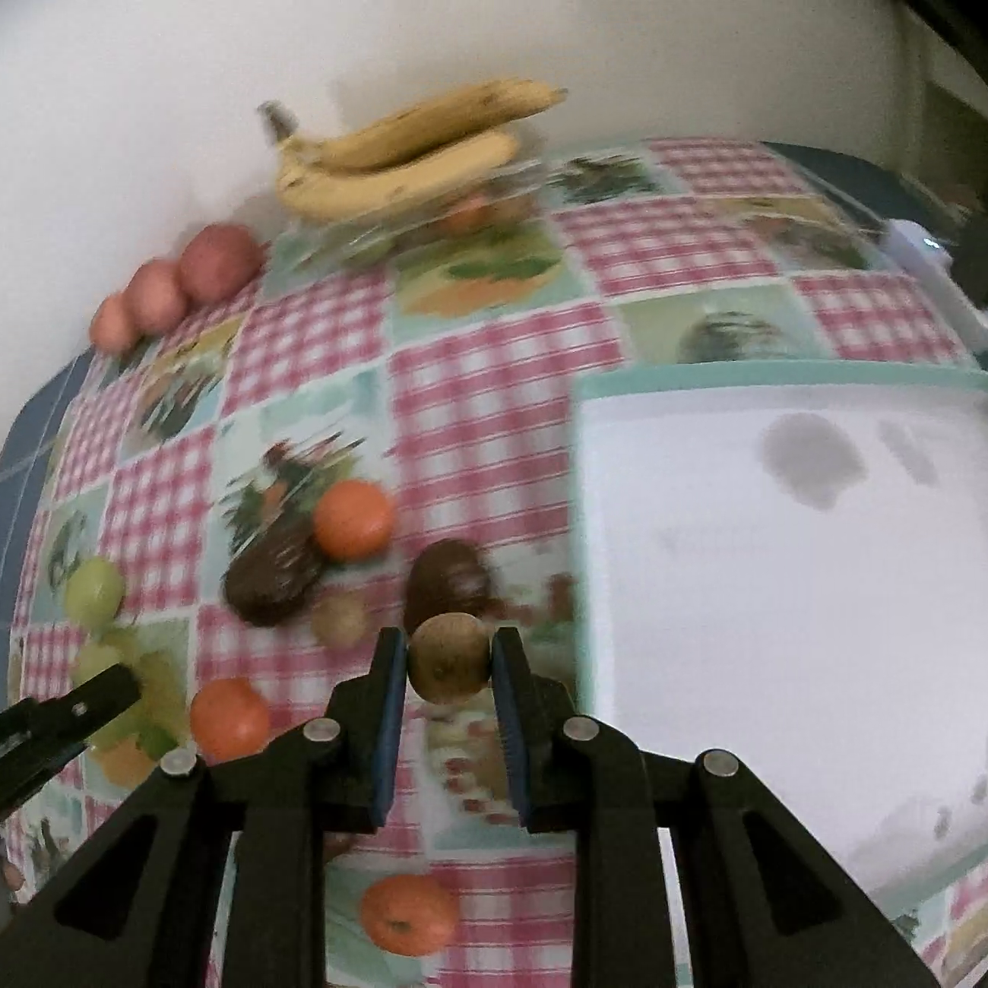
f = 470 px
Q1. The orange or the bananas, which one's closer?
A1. The orange.

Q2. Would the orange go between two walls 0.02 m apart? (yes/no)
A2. No.

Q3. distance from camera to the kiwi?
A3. 0.113 m.

